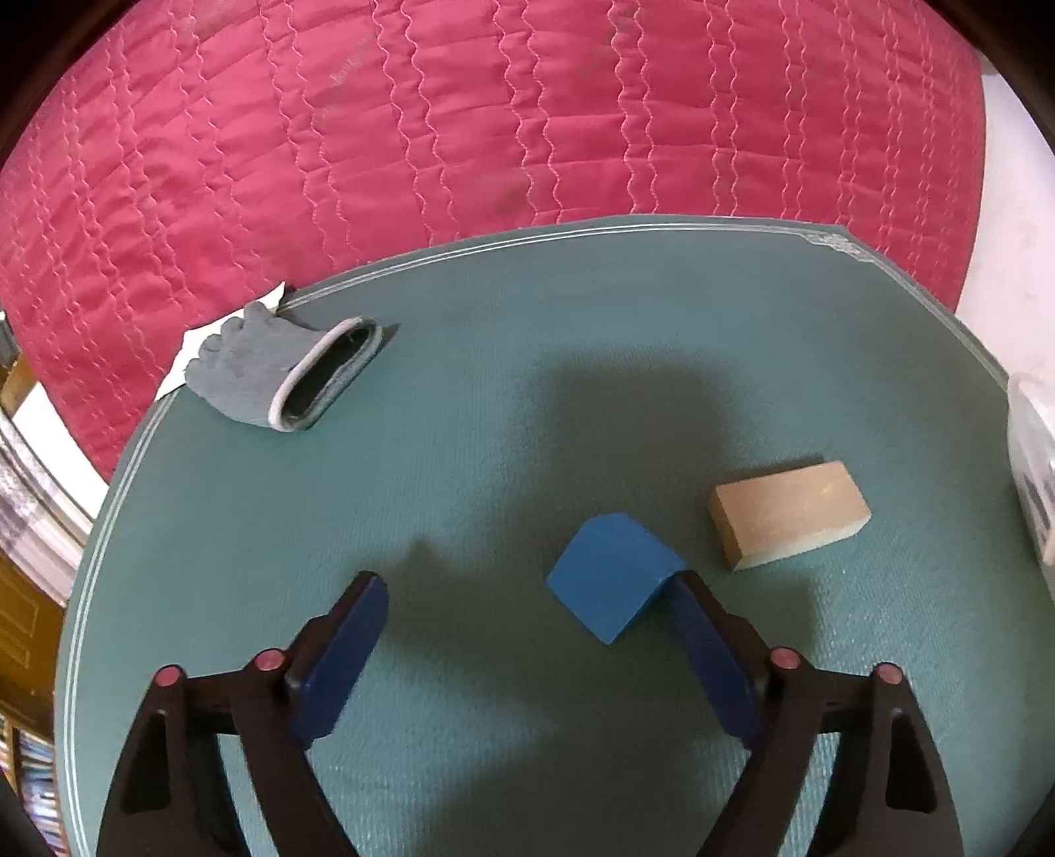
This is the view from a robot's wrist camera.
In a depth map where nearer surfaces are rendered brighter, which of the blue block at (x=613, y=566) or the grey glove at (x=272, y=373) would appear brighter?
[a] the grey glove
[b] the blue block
b
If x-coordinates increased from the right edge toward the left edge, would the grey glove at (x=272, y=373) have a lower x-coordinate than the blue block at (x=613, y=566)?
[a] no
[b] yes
a
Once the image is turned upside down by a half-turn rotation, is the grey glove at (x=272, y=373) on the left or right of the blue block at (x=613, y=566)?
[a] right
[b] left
a
